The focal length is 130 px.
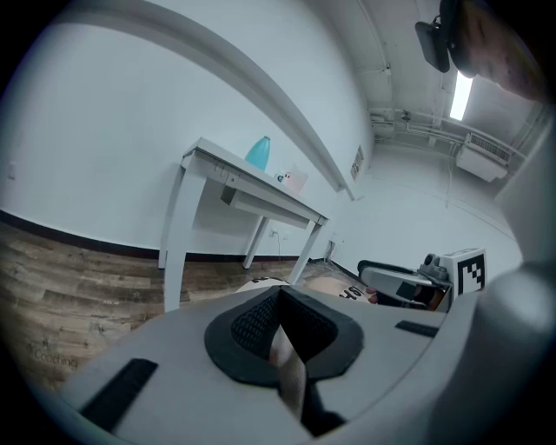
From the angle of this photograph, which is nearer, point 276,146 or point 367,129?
point 276,146

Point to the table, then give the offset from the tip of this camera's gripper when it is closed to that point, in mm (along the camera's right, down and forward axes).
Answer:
[252,187], offset (-85, -159, 281)

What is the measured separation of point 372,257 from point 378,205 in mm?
1031

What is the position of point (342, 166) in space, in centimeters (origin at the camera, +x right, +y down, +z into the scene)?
(92.3, -78.6, 167.1)

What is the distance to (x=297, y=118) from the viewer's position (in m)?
0.993

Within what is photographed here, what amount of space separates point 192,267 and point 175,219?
81.5 centimetres

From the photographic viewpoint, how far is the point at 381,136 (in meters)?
2.112

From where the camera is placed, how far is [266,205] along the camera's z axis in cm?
52.1

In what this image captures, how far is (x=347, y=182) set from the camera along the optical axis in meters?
1.985

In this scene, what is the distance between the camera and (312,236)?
2.718 feet

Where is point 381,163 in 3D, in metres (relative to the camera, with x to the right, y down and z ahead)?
(2.254, -1.256, 2.267)

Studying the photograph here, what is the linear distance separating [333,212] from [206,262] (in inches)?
82.08

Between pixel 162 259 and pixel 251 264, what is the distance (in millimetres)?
832

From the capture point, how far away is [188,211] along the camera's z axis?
28.7cm

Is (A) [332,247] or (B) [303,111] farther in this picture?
(A) [332,247]

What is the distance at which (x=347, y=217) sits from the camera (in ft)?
8.438

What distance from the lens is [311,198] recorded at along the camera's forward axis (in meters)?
1.707

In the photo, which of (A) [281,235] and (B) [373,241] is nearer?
(A) [281,235]
